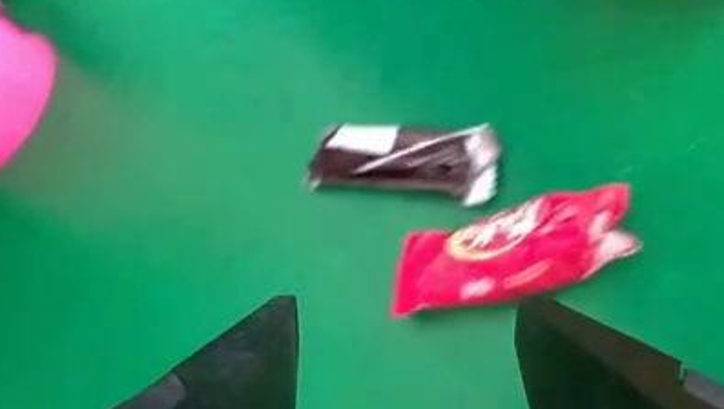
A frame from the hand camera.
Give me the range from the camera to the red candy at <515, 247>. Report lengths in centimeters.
Depth: 19.0cm.
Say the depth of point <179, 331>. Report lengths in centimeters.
27.7cm.
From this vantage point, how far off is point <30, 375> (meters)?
It's about 0.316m away.
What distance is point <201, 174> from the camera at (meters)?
Depth: 0.307m.
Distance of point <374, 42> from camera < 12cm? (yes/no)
No
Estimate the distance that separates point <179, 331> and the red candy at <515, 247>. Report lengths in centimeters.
That's roughly 16.7cm.
